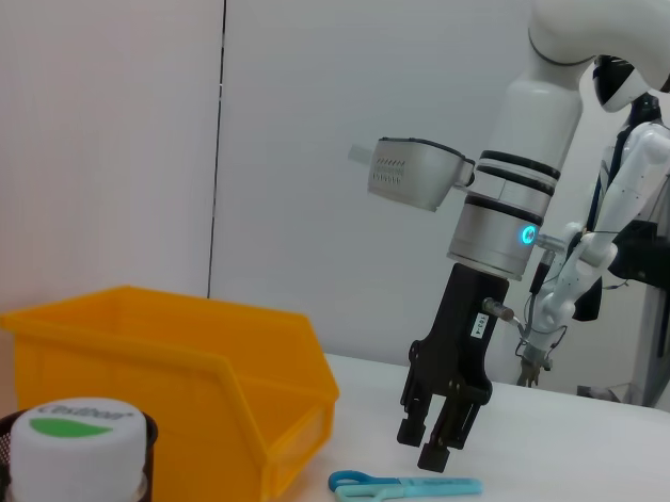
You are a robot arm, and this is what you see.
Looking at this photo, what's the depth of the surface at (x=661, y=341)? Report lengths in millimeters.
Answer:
That's 1976 millimeters.
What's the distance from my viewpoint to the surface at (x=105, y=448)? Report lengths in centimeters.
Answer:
Looks like 15.3 centimeters.
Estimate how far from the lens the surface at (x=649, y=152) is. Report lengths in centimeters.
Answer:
Around 176.5 centimeters.
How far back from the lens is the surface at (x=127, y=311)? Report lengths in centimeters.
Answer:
Looks like 57.2 centimeters.
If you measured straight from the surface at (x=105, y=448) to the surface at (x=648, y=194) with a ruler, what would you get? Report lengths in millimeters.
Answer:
I get 1904 millimeters.
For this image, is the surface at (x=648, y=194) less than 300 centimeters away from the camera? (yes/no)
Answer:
Yes.
